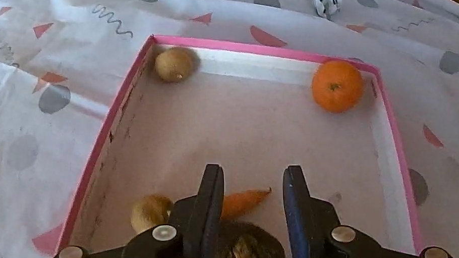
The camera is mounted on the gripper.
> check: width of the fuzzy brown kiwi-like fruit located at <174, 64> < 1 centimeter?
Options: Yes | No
No
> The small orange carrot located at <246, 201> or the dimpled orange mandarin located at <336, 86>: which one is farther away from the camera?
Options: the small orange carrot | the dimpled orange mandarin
the dimpled orange mandarin
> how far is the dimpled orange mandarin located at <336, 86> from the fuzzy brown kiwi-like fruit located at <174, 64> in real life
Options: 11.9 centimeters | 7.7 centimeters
11.9 centimeters
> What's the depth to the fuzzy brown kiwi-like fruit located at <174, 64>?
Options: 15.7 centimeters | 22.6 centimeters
22.6 centimeters
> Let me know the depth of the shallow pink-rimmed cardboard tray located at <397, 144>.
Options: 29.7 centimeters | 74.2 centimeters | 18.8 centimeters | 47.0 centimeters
18.8 centimeters
